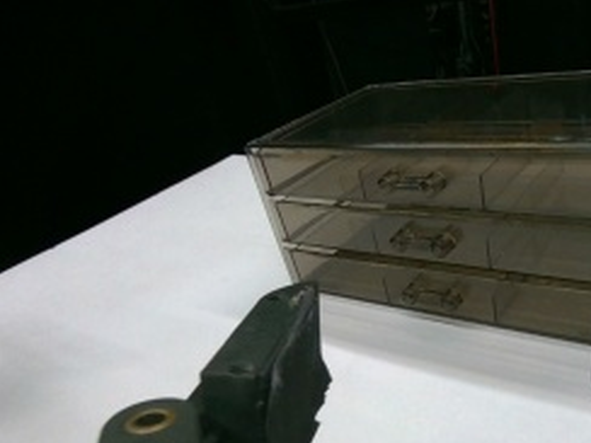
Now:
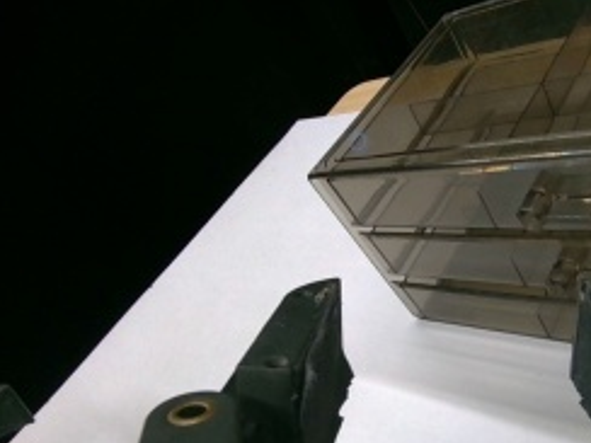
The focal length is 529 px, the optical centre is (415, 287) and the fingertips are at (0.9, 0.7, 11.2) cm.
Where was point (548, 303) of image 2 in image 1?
[392, 270]
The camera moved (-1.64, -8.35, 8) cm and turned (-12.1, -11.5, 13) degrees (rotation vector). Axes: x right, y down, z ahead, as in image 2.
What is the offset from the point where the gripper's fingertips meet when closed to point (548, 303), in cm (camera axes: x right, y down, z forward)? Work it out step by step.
Match in image 1: (392, 270)
Lens distortion: small
With the camera's turn undone = (392, 270) rotated by (12.1, 11.5, -13) degrees = (483, 149)
Shift in y = 149 − 303 = -154 px
Pixels from centre = 149 − 287 = -138 px
Depth = (focal length × move down − pixels from centre × move ahead) / shift = (529 × (-8.35) − (-138) × 8) / (-154) = (-4417.15 − (-1104)) / (-154) = -3313.15 / (-154) = 21.5 cm
Right of the camera = (x − centre x) × depth / focal length = (548 − 415) × 21.5 / 529 = 5.4 cm
Down from the camera = (y − centre y) × depth / focal length = (303 − 287) × 21.5 / 529 = 0.7 cm
From the fingertips = (right, down, depth) − fingertips = (5.4, 0.7, 21.5) − (0.9, 0.7, 11.2) = (4.5, 0.0, 10.3) cm
If I closed now, would that point be between the fingertips? no
